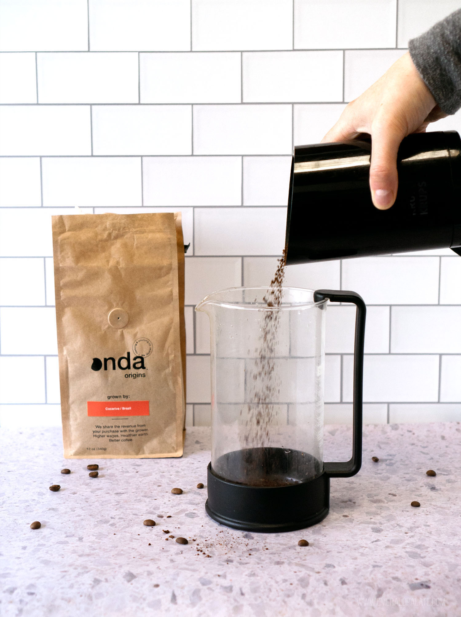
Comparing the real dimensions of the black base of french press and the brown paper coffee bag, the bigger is the brown paper coffee bag.
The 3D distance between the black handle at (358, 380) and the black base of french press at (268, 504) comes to 12.7cm.
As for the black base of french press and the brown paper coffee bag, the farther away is the brown paper coffee bag.
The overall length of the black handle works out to 15.4cm.
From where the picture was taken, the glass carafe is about 67.2cm away.
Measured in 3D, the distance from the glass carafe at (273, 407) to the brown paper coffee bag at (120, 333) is 19.6cm.
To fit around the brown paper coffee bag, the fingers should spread 12.7cm.
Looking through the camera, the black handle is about 65.9cm away.
